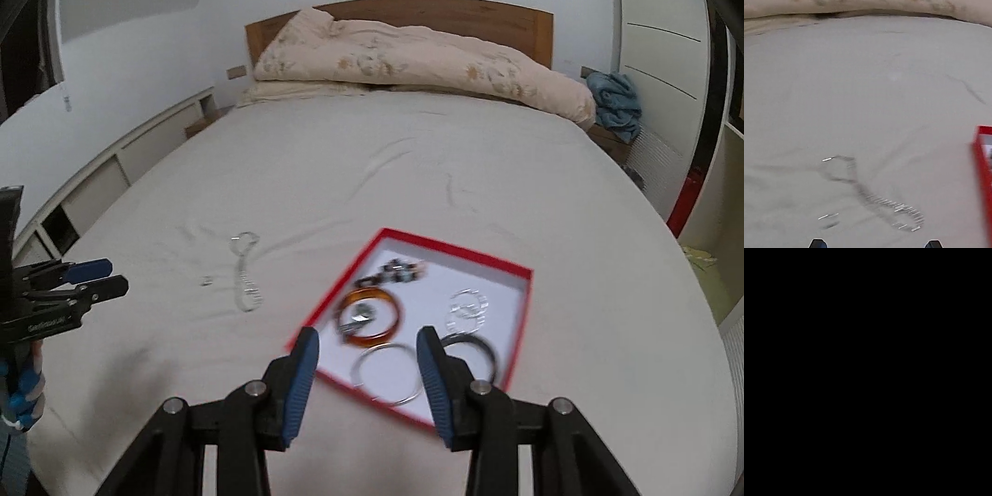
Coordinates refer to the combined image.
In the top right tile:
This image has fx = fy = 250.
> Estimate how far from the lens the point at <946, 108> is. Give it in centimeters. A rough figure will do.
Roughly 50 centimeters
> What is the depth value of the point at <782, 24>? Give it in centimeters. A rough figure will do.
Roughly 112 centimeters
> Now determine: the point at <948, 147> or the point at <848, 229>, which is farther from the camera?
The point at <948, 147>
